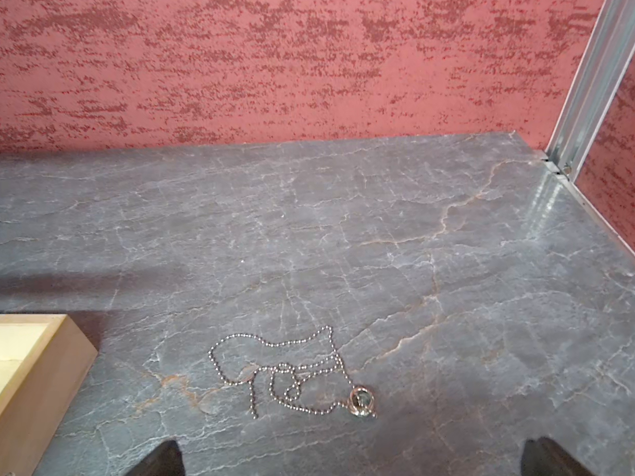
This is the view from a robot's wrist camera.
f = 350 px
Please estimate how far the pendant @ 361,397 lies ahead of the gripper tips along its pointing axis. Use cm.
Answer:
9.3
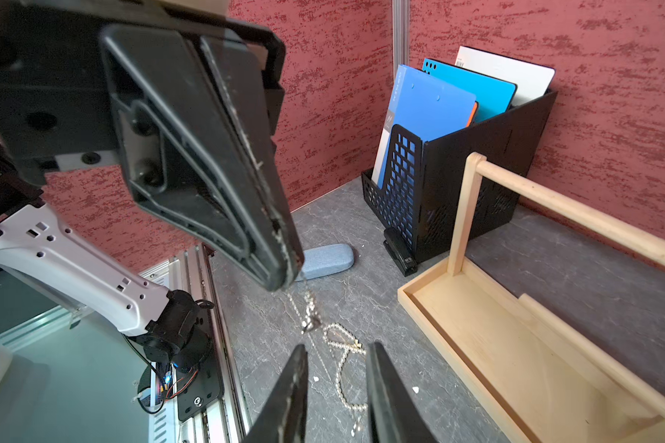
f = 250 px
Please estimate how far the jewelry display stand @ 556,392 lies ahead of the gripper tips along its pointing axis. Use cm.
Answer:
14.9
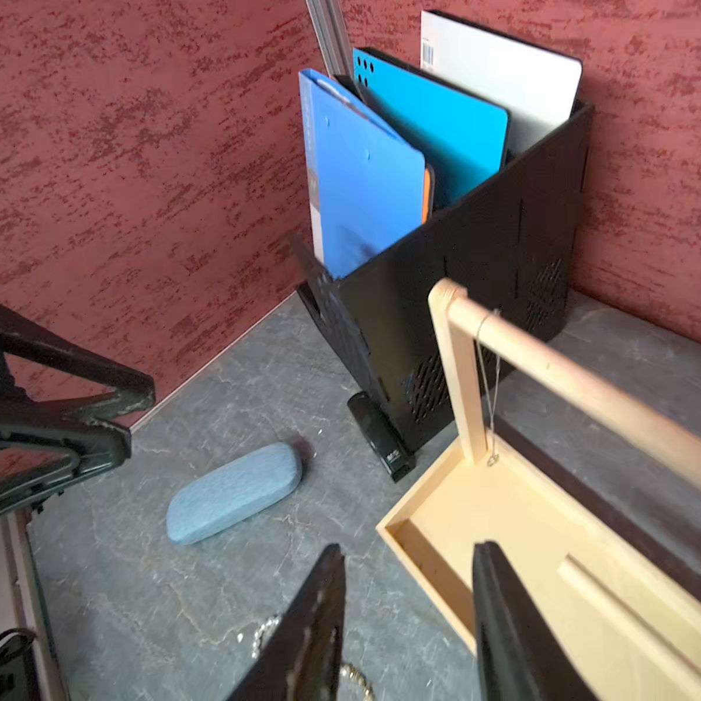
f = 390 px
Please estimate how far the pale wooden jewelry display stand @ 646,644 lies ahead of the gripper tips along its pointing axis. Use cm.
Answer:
6.4
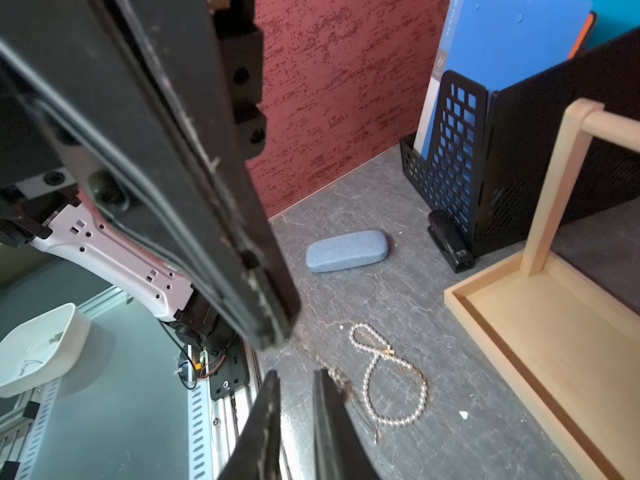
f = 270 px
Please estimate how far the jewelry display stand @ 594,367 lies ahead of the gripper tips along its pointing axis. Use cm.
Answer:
16.0
